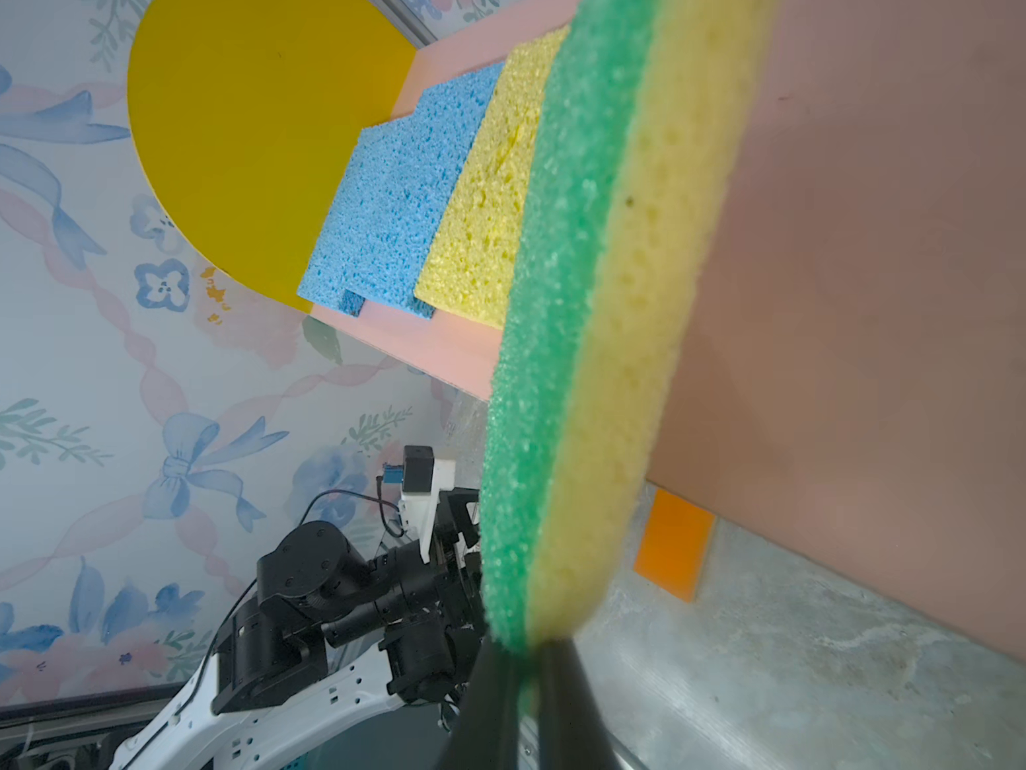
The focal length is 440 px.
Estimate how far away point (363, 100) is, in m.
0.31
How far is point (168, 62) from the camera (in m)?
0.24
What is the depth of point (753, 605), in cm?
44.4
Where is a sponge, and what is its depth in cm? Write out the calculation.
Pixel: (466, 275)
Edges: (457, 315), (514, 48)
Size in pixels = √((514 - 457)² + (315 - 48)²) = 273 px
Real size ≈ 12.5 cm
Depth = focal length × real size / size in pixels = 440 × 12.5 / 273 = 20.1 cm
